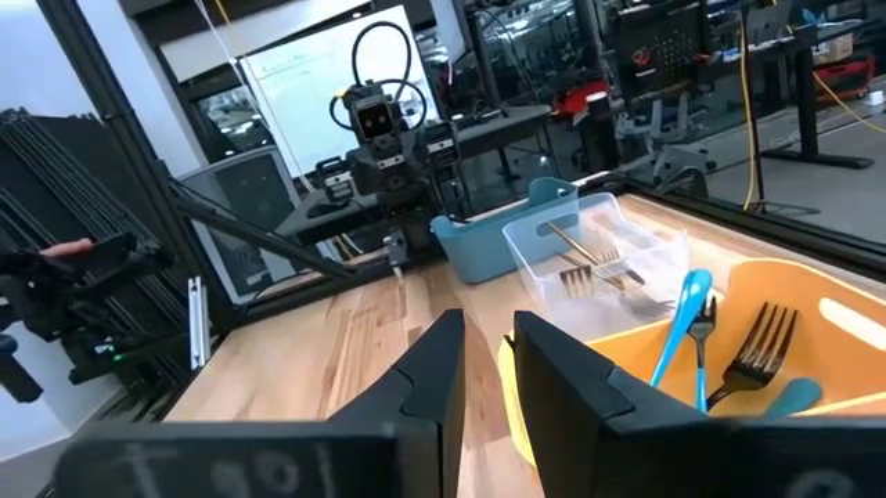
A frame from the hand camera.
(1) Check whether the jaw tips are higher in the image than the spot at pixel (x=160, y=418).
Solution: Yes.
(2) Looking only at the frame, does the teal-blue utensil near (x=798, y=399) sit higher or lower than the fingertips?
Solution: In the frame, the teal-blue utensil near (x=798, y=399) appears lower than the fingertips.
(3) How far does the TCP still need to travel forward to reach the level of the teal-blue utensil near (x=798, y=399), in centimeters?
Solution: Something like 12.5 cm.
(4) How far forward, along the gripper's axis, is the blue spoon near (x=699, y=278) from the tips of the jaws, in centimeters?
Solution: Close to 20.2 cm.
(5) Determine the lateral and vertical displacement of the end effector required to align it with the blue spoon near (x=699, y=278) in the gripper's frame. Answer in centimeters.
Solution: Go 17.0 cm to the right and 7.9 cm down.
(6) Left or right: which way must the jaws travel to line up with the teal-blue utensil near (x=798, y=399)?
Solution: Easy: right.
